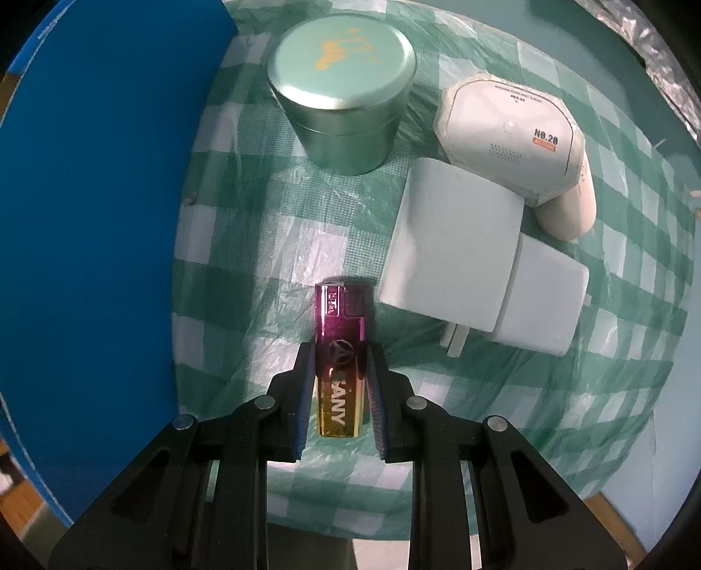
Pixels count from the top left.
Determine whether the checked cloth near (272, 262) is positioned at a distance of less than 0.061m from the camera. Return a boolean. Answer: false
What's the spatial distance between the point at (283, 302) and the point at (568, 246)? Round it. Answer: 0.18m
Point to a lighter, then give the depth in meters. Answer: (339, 364), 0.12m
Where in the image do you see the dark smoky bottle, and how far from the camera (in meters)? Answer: no dark smoky bottle visible
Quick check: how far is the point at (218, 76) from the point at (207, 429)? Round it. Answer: 0.19m
